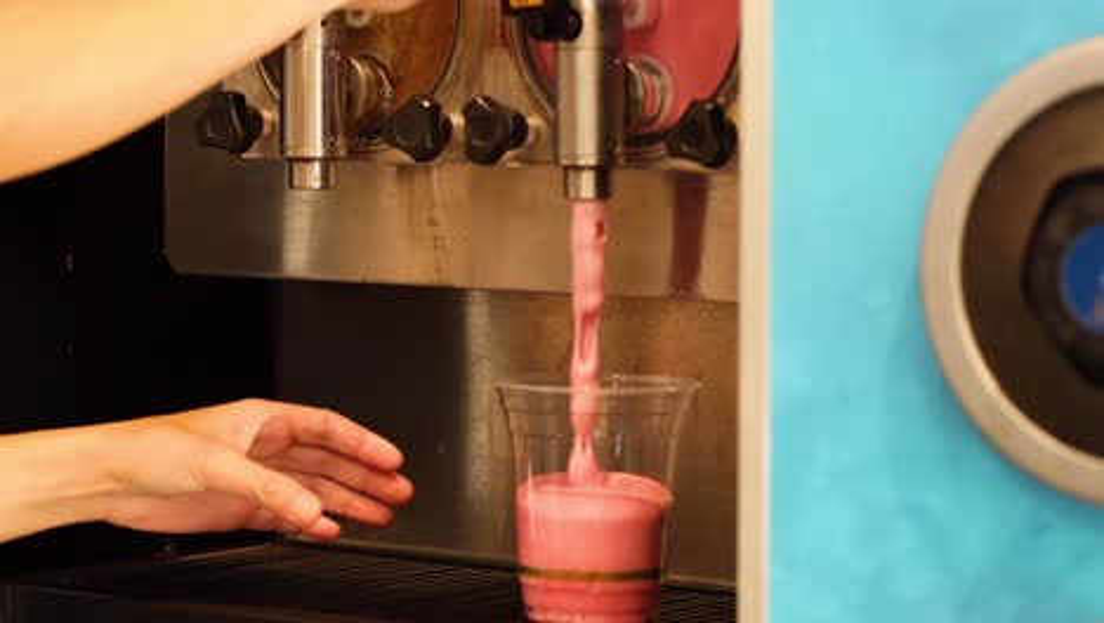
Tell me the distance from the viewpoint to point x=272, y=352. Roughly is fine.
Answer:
Its depth is about 1.9 meters.
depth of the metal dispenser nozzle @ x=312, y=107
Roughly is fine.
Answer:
That's 1.7 meters.
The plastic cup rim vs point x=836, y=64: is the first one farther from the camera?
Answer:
Yes
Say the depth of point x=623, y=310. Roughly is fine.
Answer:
It's about 1.8 meters away.
